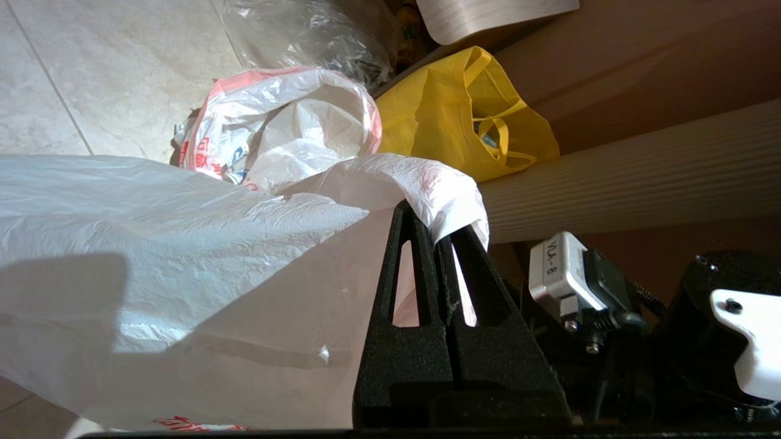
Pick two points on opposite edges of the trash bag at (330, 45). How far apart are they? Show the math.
Actual span ≈ 34.8 cm
Edge pixels: (232, 45), (398, 45)
Span in pixels = 398 - 232 = 166 px
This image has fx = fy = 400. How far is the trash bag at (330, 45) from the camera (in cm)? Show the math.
Depth = focal length · actual span / span in pixels = 400 · 34.8 / 166 = 83.9 cm
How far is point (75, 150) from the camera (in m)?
0.64
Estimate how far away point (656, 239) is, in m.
0.86
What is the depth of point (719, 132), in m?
0.50
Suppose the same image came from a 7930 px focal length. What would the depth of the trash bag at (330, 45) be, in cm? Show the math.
Depth = focal length · actual span / span in pixels = 7930 · 34.8 / 166 = 1662.4 cm
